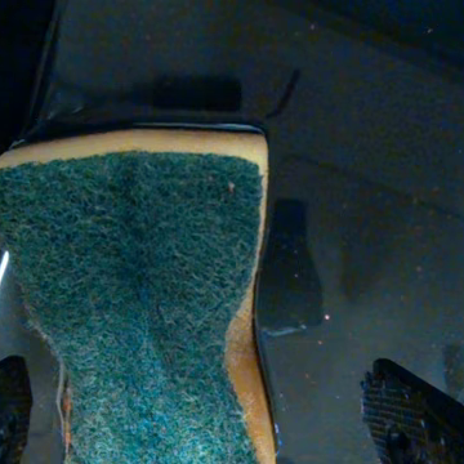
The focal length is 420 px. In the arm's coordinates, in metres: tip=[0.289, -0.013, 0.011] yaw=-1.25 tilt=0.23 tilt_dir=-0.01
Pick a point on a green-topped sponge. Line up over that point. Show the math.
Green-topped sponge: at (137, 297)
Spot straight below the gripper: (193, 380)
Gap right in the picture ≈ -0.012 m
Gap up in the picture ≈ 0.022 m
Picture right, in the arm's axes = (cos(yaw), sin(yaw)) = (cos(-1.25), sin(-1.25)) = (0.315, -0.949)
Picture up, in the arm's axes = (-sin(yaw), cos(yaw)) = (0.949, 0.315)
Move = gap right · picture right + gap up · picture up = -0.012 · (0.315, -0.949) + 0.022 · (0.949, 0.315) = (0.017, 0.018) m
Target = tip + move = (0.289, -0.013) + (0.017, 0.018) = (0.306, 0.005) m
Length of the move = √(0.017² + 0.018²) = 0.025 m
Lined up to begin with (within 0.02 m)? 0.025 ≥ 0.02, so no
